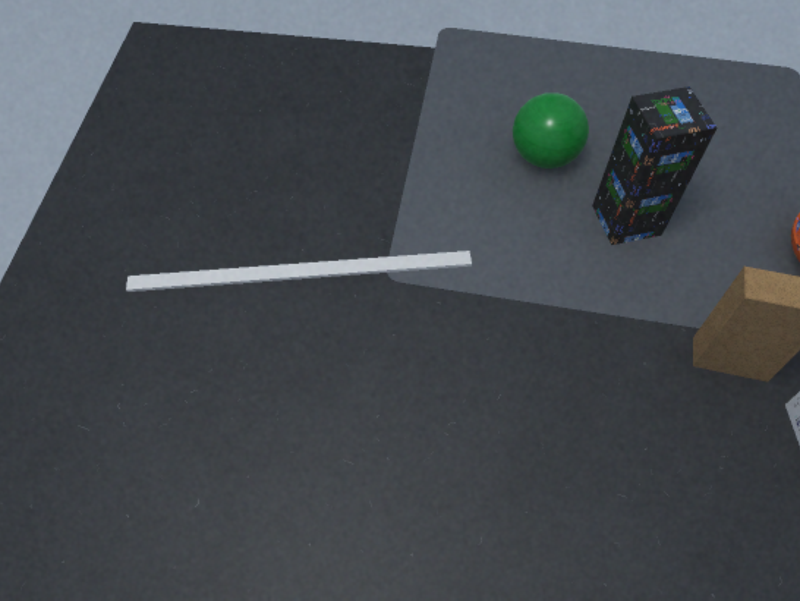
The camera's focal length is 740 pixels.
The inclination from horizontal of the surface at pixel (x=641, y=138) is 90 deg.
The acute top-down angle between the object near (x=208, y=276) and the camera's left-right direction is 5 deg.
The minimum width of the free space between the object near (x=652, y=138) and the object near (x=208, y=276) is 12.6 centimeters.
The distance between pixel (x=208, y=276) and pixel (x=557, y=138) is 32.9 centimeters.
